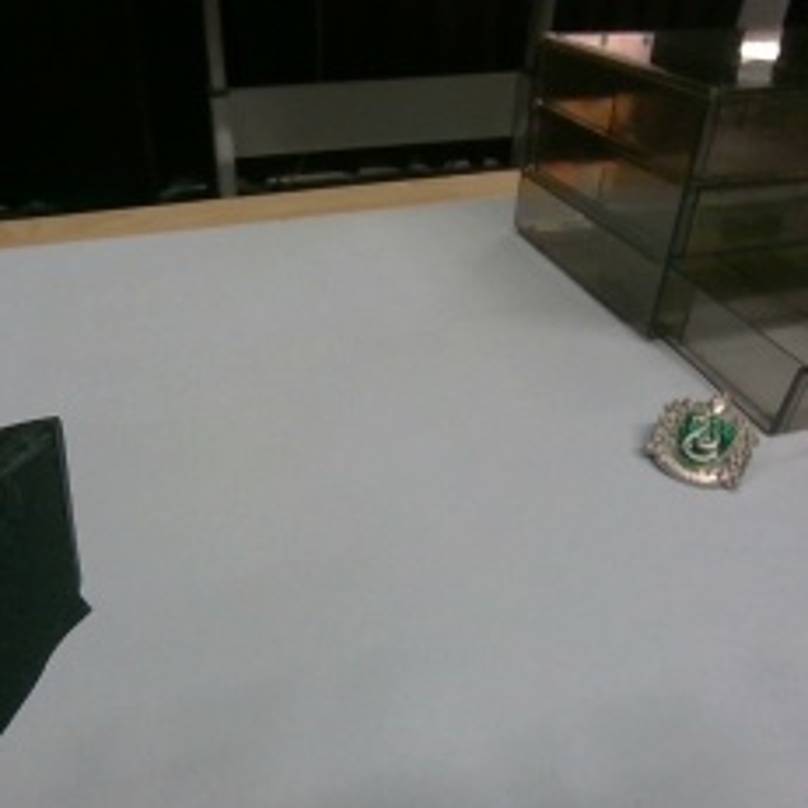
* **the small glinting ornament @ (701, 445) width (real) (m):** 0.03
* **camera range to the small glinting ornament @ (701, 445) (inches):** 11
